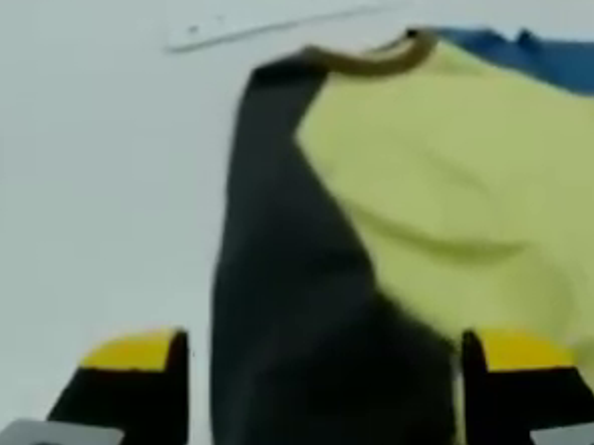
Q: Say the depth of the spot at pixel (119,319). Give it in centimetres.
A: 20.6 cm
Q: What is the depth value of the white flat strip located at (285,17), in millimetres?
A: 399 mm
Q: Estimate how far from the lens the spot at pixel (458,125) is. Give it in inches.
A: 11.6 in
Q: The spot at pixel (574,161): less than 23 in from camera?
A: yes
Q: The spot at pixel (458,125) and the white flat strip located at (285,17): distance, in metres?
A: 0.218 m
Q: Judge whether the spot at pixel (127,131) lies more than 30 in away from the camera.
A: no
